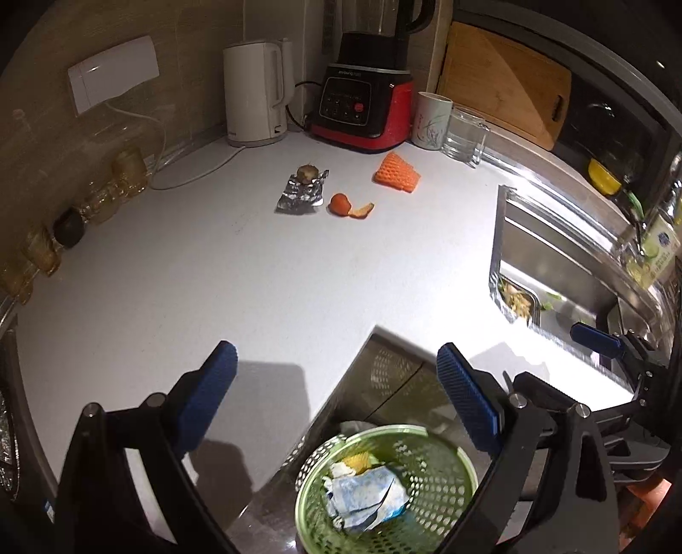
| the orange peel at (348,206) ↔ the point at (423,153) distance (meters) | 0.331 |
| estimated depth of the green perforated basket (meters) | 0.346 |
| crumpled blue-white wrapper pixel | (362,499) |
